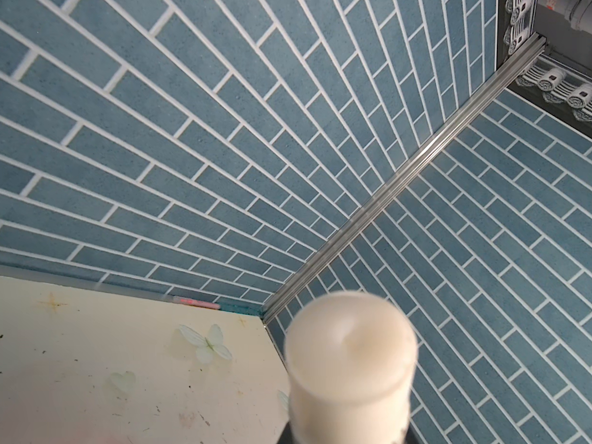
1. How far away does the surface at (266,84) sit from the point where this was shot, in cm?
50 centimetres
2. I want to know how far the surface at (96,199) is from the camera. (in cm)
50 centimetres
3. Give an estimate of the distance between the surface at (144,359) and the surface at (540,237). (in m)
0.75 metres
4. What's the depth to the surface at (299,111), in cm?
56 centimetres
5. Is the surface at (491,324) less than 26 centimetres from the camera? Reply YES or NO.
NO
